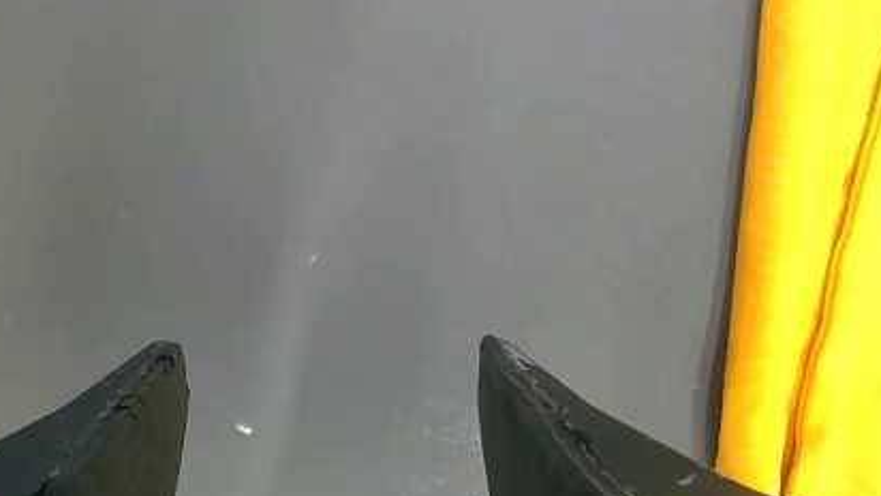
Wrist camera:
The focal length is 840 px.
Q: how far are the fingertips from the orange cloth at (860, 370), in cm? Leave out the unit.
18.3
